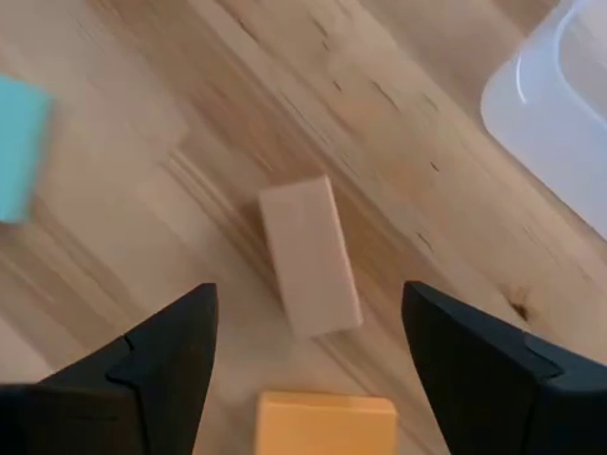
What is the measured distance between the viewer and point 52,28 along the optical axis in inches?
7.24

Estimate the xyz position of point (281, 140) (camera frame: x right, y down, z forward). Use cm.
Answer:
(-1.1, -4.1, 19.3)

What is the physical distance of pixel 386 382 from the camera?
0.661 ft

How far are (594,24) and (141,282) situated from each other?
0.245 metres

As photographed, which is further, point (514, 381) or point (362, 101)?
point (362, 101)

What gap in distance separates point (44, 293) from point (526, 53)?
232mm

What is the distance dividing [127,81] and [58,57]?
34mm

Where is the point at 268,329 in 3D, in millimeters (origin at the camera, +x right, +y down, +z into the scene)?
(-17, 49, 197)

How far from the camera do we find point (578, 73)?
19.9 cm

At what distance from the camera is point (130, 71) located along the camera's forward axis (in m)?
0.187

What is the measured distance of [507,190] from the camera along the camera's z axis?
201 millimetres

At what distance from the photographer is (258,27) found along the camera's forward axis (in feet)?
0.625

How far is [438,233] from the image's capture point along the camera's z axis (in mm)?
200

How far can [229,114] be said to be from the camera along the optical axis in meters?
0.191

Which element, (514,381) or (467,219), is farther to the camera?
(467,219)

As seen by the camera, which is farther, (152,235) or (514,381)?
(152,235)

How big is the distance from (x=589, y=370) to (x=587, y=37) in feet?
0.641

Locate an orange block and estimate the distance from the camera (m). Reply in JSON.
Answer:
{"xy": [328, 425], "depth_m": 0.186}

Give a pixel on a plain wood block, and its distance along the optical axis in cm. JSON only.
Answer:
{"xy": [309, 257], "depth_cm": 17.1}
